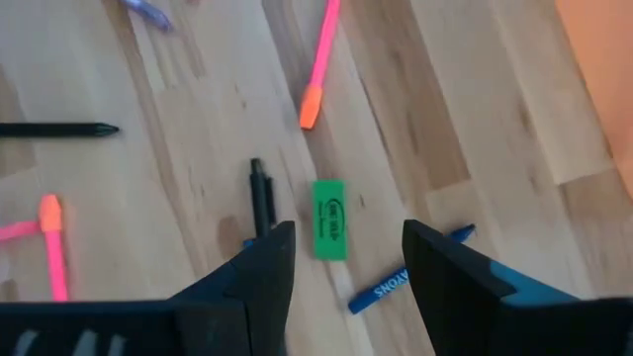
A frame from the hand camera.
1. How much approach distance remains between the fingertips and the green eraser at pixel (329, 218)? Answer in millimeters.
Roughly 77 mm
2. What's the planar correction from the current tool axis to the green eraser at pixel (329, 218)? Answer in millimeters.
Left by 7 mm; down by 34 mm
